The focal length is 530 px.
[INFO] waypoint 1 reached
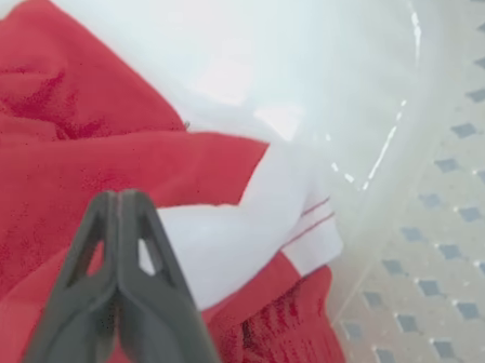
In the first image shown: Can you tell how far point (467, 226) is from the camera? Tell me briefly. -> Approximately 15.7 centimetres.
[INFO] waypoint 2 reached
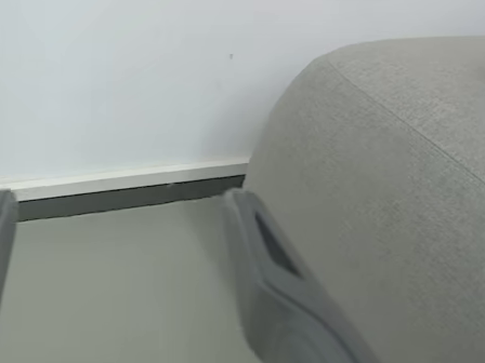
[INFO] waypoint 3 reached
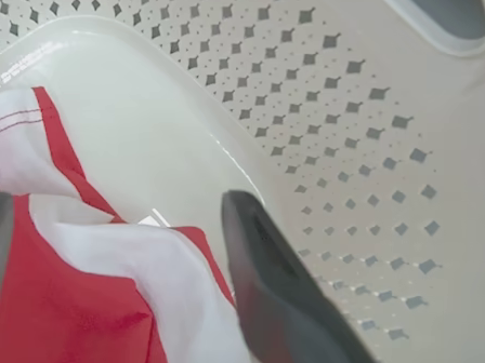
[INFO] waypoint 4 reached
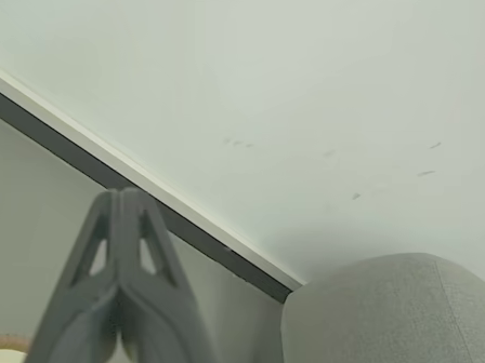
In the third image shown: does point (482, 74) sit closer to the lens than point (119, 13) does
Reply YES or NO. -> YES
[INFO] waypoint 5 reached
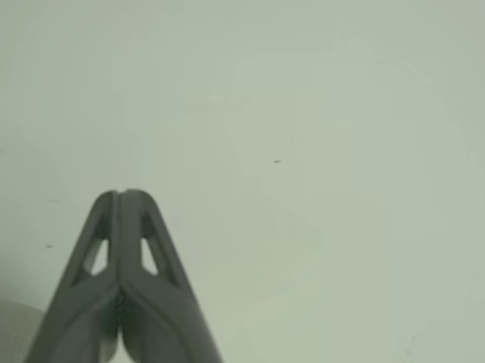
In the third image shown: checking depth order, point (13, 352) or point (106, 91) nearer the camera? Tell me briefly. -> That would be point (13, 352).
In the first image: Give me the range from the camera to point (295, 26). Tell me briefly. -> 19.5 centimetres from the camera.
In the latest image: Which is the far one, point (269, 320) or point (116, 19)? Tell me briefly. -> Point (269, 320) is the more distant one.
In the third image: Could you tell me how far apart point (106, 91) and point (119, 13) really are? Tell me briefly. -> About 4.0 centimetres.
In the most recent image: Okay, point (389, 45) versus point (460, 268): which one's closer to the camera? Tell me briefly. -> Point (389, 45) is closer to the camera.
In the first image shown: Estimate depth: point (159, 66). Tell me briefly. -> Its depth is about 18.8 centimetres.
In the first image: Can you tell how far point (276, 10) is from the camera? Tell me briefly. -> Maybe 19.4 centimetres.
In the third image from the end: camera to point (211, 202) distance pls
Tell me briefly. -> Around 28.1 centimetres.
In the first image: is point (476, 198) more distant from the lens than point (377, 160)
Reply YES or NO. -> NO
